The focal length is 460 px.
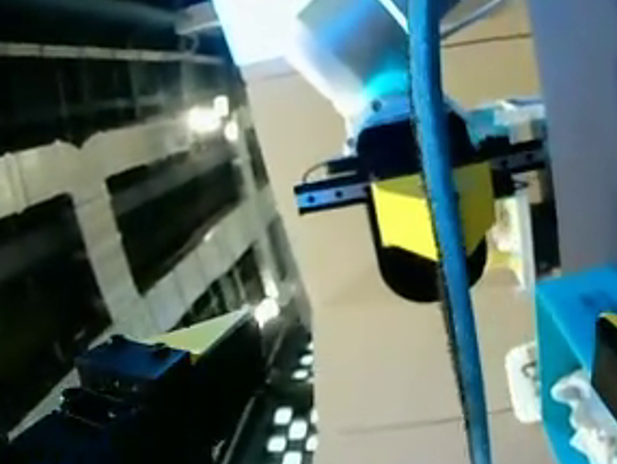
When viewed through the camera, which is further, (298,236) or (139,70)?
(139,70)

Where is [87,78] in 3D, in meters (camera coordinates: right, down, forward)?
(-2.932, -1.741, 5.138)

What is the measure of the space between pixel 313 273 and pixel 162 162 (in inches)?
174.70

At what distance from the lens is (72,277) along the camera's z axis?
195.69 inches

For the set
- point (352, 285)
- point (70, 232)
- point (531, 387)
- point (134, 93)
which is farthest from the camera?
point (134, 93)

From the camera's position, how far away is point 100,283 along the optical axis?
5.360m

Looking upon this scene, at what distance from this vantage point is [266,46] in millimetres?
1926

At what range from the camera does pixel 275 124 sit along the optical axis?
2392 millimetres

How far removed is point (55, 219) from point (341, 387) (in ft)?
13.006

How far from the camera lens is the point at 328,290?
283.1 cm

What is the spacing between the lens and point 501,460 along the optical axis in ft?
6.578

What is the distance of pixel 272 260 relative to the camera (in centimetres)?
871.2

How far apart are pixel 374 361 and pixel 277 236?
6.029m

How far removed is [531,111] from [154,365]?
170.1 centimetres

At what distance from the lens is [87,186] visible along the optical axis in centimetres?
524.0

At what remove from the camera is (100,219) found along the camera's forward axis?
17.815 feet

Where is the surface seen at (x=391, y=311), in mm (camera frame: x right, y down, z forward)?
(496, 501, 2784)

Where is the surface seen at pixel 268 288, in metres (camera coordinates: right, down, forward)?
(-0.782, 1.071, 8.693)

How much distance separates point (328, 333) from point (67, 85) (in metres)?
4.382

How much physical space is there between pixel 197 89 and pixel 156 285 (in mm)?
3138

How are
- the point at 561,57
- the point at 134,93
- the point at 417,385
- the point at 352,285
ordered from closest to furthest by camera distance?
the point at 561,57, the point at 417,385, the point at 352,285, the point at 134,93

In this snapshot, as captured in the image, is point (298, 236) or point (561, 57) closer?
point (561, 57)

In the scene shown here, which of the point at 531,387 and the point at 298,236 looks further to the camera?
the point at 298,236
